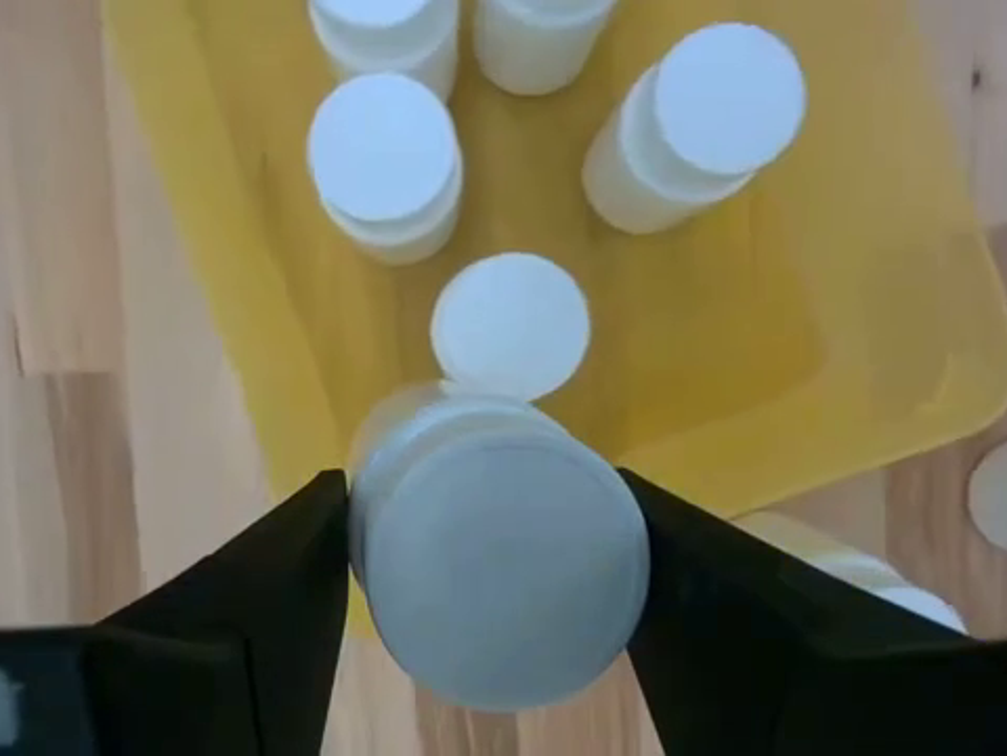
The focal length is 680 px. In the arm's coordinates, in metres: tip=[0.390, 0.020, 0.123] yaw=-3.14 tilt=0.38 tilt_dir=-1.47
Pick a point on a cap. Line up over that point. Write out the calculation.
Cap: at (510, 307)
Going straight down, the gripper lands at: (483, 504)
Gap right in the picture ~ 0.009 m
Gap up in the picture ~ 0.039 m
Picture right, in the arm's axes = (cos(yaw), sin(yaw)) = (cos(-3.14), sin(-3.14)) = (-1.000, -0.002)
Picture up, in the arm's axes = (-sin(yaw), cos(yaw)) = (0.002, -1.000)
Move = gap right * picture right + gap up * picture up = 0.009 * (-1.000, -0.002) + 0.039 * (0.002, -1.000) = (-0.009, -0.039) m
Goal = tip + move = (0.390, 0.020) + (-0.009, -0.039) = (0.381, -0.019) m
Distance to move = sqrt((-0.009)**2 + (-0.039)**2) = 0.040 m
Lined up already (within 0.02 m)? 0.040 >= 0.02, so no
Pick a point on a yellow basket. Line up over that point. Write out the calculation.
Yellow basket: at (804, 353)
Going straight down, the gripper lands at: (483, 504)
Gap right in the picture ~ 0.117 m
Gap up in the picture ~ 0.033 m
Picture right, in the arm's axes = (cos(yaw), sin(yaw)) = (cos(-3.14), sin(-3.14)) = (-1.000, -0.002)
Picture up, in the arm's axes = (-sin(yaw), cos(yaw)) = (0.002, -1.000)
Move = gap right * picture right + gap up * picture up = 0.117 * (-1.000, -0.002) + 0.033 * (0.002, -1.000) = (-0.117, -0.033) m
Goal = tip + move = (0.390, 0.020) + (-0.117, -0.033) = (0.273, -0.013) m
Distance to move = sqrt((-0.117)**2 + (-0.033)**2) = 0.122 m
Lined up already (within 0.02 m)? 0.122 >= 0.02, so no
